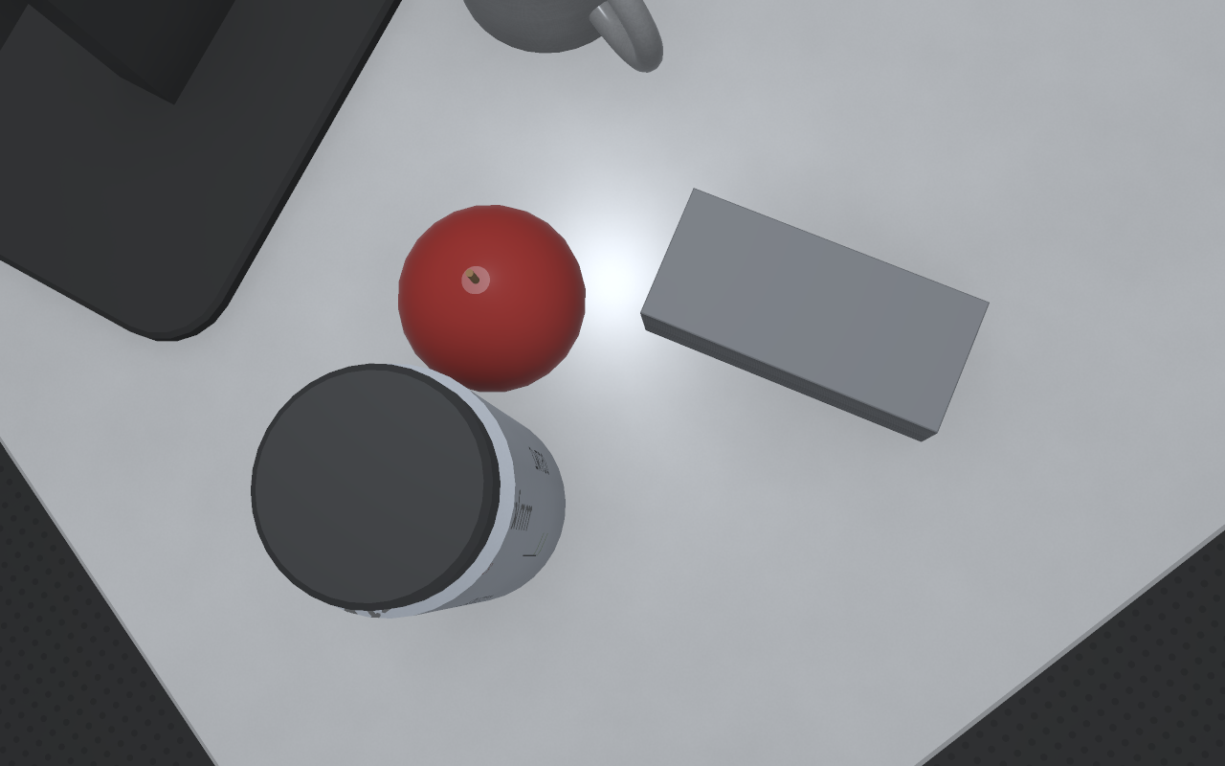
Depth of the jar at 403,493 from the viewer?
a. 31.1 cm
b. 52.8 cm
Answer:
a
For this image, determine the depth of the point at 545,520.
a. 74.6 cm
b. 141.6 cm
c. 39.3 cm
d. 268.7 cm
Answer:
c
If I'm looking through this camera, how far away is the block at 812,315?
a. 16.7 cm
b. 10.6 cm
c. 26.2 cm
d. 41.3 cm
Answer:
d
Judging from the image, how far is the jar at 403,493 from the block at 812,315?
a. 4.5 cm
b. 16.5 cm
c. 8.6 cm
Answer:
b
which is deeper the point at 343,497 or the point at 40,281
a. the point at 40,281
b. the point at 343,497
Answer:
a
